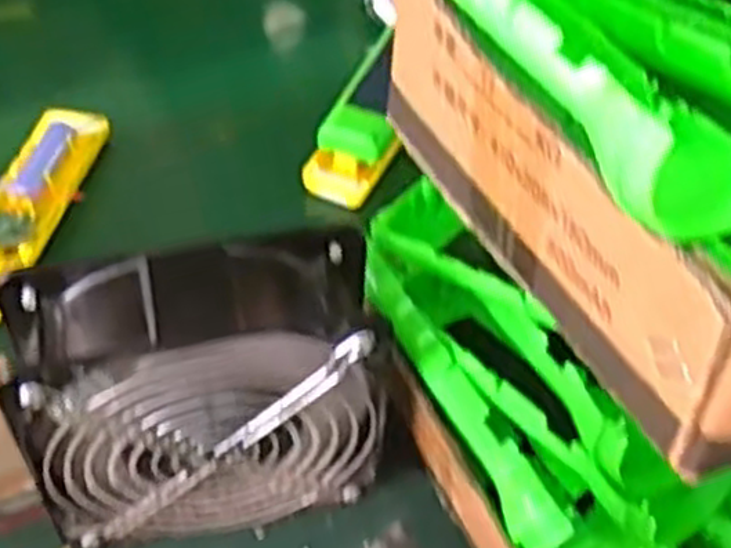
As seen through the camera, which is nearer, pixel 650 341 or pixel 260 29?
pixel 650 341

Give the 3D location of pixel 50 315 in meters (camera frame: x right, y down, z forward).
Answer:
(-0.124, 0.016, 0.384)

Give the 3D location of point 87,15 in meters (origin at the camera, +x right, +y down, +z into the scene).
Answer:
(-0.257, -0.238, 0.920)

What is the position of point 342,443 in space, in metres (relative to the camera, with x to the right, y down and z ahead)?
(-0.010, 0.073, 0.421)

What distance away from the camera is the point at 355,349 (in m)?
0.38

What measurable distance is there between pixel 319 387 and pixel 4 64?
0.66 metres

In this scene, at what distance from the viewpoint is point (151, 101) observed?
962 millimetres

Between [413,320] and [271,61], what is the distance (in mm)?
616

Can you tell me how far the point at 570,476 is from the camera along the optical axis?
1.254ft

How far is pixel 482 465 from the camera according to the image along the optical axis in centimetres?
39.7

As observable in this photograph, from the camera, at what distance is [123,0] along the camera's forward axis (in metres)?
0.93

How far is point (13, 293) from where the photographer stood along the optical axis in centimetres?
38.3

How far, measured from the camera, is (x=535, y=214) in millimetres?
321

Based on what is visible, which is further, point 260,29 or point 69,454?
point 260,29

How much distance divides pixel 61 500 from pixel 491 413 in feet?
0.60

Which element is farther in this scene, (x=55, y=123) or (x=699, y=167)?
(x=55, y=123)

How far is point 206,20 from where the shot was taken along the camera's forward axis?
37.68 inches

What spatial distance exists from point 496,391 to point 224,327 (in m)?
0.12

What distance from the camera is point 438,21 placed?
1.133ft

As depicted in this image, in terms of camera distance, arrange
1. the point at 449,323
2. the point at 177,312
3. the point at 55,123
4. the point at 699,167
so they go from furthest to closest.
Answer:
the point at 55,123
the point at 449,323
the point at 177,312
the point at 699,167

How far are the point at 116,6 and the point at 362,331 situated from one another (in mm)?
657

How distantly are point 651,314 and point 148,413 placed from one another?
0.20m

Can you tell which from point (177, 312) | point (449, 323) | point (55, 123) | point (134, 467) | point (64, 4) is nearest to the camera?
point (177, 312)
